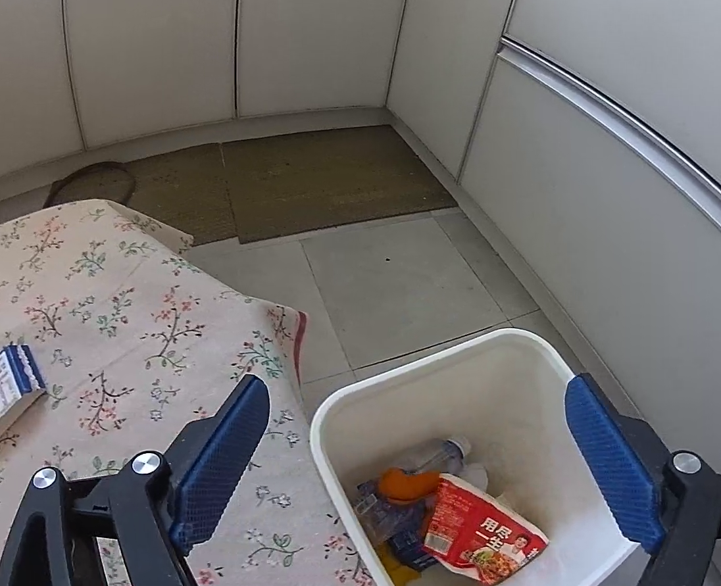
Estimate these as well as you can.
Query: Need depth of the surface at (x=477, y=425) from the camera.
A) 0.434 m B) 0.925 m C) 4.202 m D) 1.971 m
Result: A)
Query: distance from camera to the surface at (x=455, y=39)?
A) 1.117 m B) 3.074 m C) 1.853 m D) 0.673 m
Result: D)
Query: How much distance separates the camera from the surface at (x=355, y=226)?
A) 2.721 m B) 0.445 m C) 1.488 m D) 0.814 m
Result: D)
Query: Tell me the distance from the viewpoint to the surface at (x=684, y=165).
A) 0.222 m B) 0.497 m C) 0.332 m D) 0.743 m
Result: C)
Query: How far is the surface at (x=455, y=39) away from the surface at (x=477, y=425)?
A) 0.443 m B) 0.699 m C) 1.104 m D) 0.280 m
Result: B)
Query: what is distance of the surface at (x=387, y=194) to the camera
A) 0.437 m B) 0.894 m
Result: B)
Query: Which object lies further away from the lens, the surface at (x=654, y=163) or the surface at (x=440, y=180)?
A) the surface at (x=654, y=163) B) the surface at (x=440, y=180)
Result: B)
